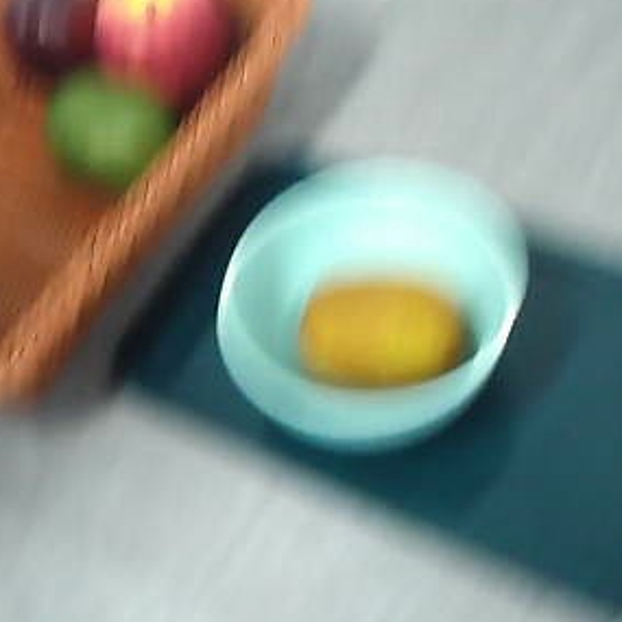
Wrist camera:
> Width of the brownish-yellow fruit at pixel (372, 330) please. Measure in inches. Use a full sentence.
The physical width of the brownish-yellow fruit at pixel (372, 330) comes out to 1.8 inches.
